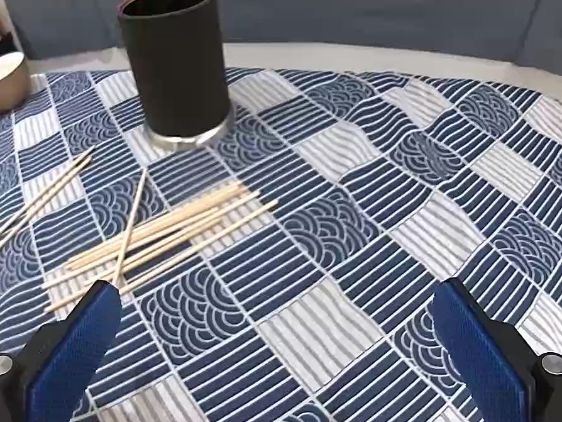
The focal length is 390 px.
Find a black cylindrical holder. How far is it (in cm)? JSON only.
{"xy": [170, 27], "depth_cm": 33.7}
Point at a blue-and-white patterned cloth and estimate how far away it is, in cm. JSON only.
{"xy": [274, 405], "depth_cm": 24.2}
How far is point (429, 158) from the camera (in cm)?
39.6
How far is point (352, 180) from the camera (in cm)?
38.6
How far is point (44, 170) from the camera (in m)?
0.427
